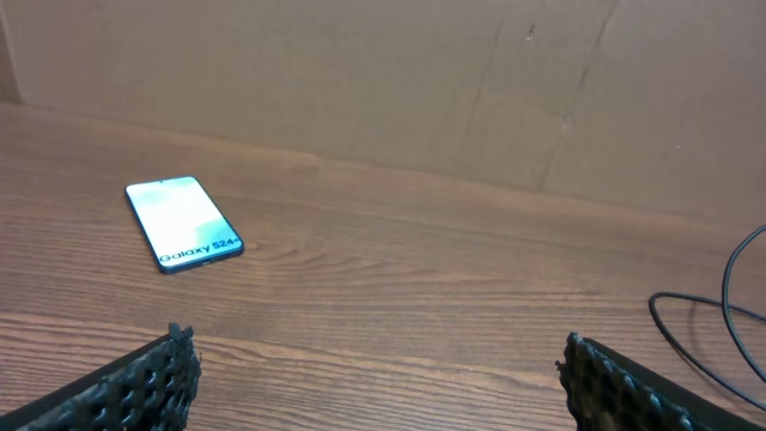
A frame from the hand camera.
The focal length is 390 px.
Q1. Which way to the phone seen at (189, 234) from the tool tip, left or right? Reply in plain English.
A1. For the phone seen at (189, 234), it's left.

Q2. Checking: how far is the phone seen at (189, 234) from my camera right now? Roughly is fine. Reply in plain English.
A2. Looks like 0.37 m.

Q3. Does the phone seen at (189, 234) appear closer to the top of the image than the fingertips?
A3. Yes.

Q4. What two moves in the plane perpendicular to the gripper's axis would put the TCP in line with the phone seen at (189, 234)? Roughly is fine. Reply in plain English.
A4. It's 0.19 m to the left and 0.11 m down.

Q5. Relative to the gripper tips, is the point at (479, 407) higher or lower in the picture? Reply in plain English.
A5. In the picture, the point at (479, 407) appears lower than the gripper tips.

